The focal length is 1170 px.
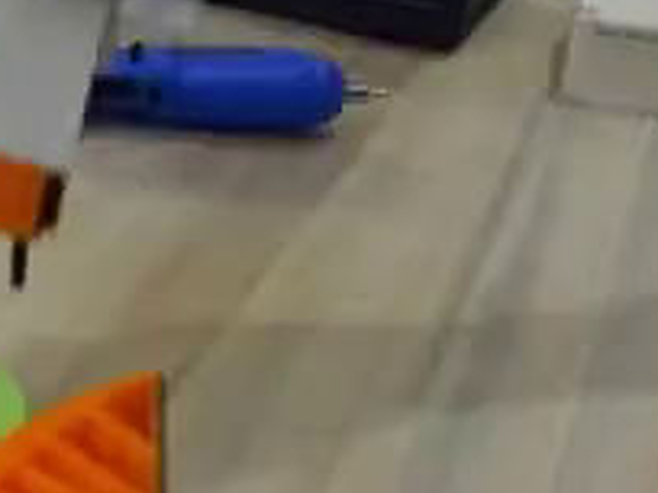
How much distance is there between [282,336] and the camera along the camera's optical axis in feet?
1.664

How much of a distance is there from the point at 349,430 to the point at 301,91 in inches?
9.96

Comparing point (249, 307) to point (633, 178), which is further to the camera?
point (633, 178)

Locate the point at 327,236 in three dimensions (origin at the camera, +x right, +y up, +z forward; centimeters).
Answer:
(-0.2, 0.4, 58.7)

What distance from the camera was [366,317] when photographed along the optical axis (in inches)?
20.89

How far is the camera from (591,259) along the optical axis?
23.60 inches

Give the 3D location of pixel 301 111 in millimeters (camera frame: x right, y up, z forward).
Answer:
(-17, 74, 661)

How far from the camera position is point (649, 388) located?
0.509 meters

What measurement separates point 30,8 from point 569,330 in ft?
1.086

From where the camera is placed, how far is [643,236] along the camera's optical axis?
2.053ft

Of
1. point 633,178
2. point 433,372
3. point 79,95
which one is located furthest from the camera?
point 633,178

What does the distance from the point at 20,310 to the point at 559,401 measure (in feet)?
0.752

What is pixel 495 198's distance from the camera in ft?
2.121

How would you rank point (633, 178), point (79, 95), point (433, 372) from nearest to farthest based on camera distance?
point (79, 95)
point (433, 372)
point (633, 178)

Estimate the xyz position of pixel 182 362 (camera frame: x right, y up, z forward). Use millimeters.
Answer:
(-61, -48, 481)

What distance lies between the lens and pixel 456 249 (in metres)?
0.593

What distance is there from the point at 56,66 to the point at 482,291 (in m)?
0.318

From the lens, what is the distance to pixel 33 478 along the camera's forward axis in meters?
0.158

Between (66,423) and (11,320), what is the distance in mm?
340

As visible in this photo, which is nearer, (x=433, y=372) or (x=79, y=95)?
(x=79, y=95)

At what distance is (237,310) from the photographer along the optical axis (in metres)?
0.520

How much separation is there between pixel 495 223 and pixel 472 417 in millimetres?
166
